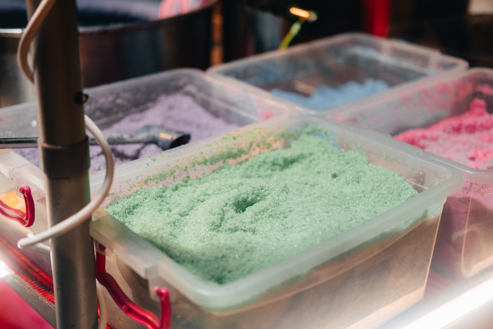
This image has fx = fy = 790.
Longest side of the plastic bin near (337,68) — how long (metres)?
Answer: 0.330
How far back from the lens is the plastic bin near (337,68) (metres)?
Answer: 1.055
